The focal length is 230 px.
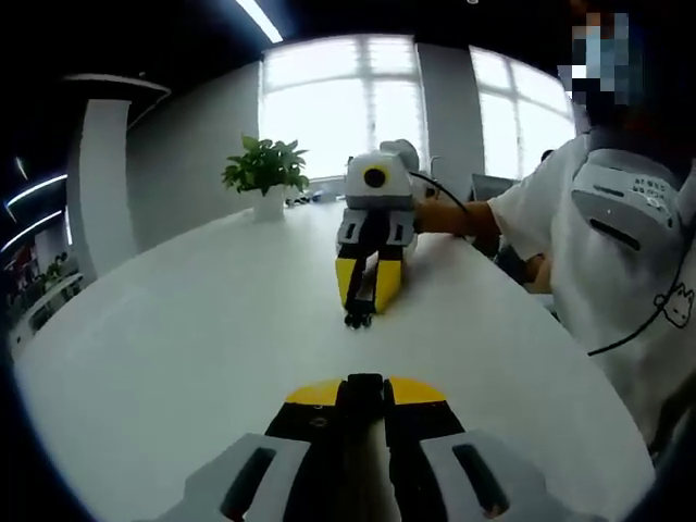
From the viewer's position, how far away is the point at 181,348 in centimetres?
16.1

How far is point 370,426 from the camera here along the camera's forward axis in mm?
104

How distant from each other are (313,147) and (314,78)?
861 mm

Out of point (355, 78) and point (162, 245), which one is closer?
point (162, 245)

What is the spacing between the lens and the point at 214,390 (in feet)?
0.404

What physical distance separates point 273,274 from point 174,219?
3.086 m

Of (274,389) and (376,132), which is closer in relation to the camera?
(274,389)

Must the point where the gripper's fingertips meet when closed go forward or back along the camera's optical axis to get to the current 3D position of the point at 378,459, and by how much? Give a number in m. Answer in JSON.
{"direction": "back", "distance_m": 0.040}

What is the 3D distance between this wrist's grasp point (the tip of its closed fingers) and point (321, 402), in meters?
0.042

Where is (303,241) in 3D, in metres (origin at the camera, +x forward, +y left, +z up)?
(0.463, 0.114, 0.068)

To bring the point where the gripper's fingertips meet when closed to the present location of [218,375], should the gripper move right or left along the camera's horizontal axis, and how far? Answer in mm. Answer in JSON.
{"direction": "left", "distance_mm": 103}

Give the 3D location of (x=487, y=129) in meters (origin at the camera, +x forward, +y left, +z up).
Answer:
(1.941, -1.464, 1.651)

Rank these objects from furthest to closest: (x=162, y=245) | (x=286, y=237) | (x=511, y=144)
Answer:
(x=511, y=144) → (x=162, y=245) → (x=286, y=237)

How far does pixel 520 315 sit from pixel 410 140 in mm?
2434

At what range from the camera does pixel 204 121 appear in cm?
183.9

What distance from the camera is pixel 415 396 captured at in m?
0.085

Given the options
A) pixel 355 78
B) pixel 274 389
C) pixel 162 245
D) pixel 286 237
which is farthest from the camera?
pixel 355 78

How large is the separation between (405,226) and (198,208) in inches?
115.14

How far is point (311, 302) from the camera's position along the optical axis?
231 millimetres

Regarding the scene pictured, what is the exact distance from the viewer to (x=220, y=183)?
2.153 metres

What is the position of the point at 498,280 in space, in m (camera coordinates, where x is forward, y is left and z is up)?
(0.242, -0.168, -0.006)

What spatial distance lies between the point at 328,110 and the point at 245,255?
230.2 centimetres

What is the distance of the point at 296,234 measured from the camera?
536 mm

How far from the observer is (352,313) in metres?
0.202

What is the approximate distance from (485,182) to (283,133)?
6.751ft

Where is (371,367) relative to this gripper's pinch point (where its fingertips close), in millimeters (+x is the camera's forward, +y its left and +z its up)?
(22, -11, -11)
